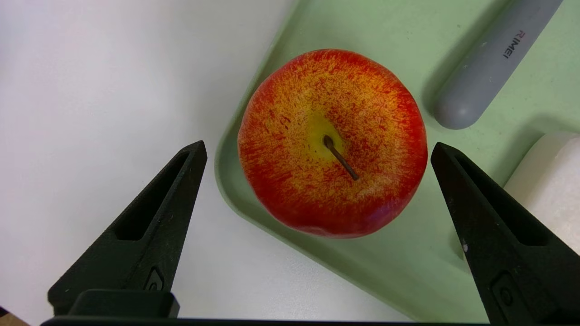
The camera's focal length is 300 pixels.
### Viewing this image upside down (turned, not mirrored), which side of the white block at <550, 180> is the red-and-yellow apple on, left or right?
right

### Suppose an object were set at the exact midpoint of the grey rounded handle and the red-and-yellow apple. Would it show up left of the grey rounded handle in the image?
yes

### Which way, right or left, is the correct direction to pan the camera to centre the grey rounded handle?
right

